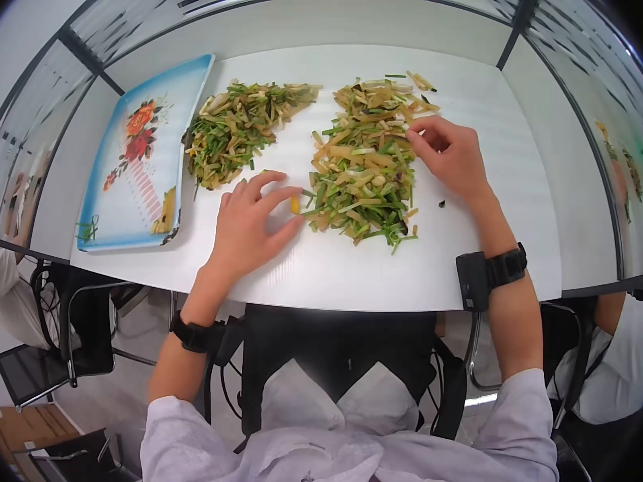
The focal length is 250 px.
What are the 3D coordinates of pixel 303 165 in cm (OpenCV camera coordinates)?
(-2.4, -10.4, 32.7)

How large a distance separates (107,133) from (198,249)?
1.503 feet

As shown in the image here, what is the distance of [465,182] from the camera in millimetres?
244

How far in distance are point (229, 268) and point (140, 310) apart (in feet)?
4.33

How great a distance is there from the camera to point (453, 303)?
0.28 m

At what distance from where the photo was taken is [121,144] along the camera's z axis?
39.6 centimetres

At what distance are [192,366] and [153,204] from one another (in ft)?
0.88

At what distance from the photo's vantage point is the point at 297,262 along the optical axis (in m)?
0.30

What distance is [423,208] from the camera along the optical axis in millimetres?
303

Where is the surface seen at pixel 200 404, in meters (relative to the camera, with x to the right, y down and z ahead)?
(-0.217, 0.305, 0.340)

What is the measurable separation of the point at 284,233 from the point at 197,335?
0.17 metres

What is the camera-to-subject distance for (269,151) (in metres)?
0.34

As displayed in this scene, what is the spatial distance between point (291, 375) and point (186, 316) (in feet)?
0.83

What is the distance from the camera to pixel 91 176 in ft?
1.22

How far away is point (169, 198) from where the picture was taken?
33.8cm

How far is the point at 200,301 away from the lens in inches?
10.15

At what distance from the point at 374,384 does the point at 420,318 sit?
16.4 cm

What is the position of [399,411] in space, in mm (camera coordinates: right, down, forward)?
(157, 331, 378)
